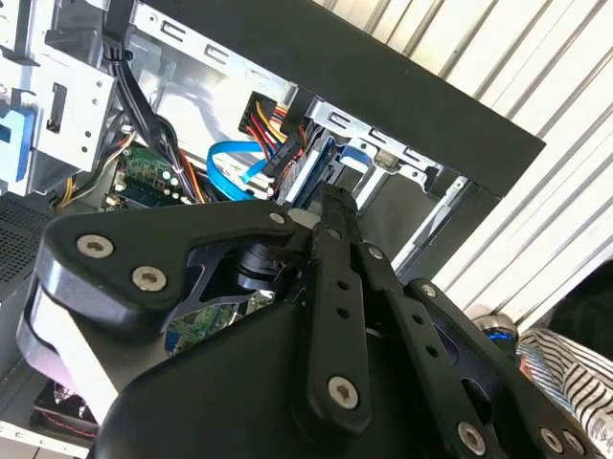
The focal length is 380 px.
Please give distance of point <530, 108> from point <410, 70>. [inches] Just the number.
10
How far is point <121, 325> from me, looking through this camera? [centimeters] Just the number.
7
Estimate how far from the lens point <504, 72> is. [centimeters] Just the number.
34
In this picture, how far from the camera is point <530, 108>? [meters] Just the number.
0.36
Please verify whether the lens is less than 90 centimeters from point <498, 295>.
Yes.
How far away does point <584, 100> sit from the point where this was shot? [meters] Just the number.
0.35
